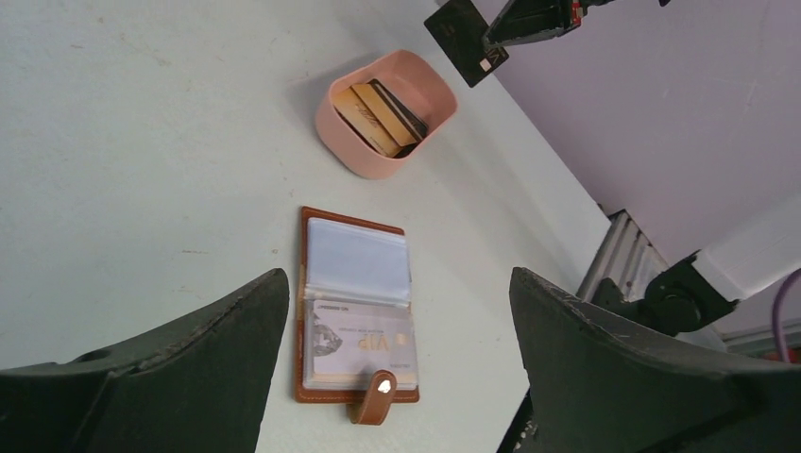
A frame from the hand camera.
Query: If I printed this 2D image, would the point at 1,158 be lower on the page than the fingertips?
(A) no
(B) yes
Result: A
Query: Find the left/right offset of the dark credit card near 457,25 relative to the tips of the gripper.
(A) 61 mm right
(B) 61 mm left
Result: A
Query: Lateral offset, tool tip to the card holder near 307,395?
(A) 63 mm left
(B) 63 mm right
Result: A
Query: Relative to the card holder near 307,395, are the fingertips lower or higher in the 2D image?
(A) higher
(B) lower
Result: A
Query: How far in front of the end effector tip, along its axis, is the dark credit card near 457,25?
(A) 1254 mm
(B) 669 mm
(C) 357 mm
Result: C
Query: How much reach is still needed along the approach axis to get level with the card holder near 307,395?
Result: 6 mm
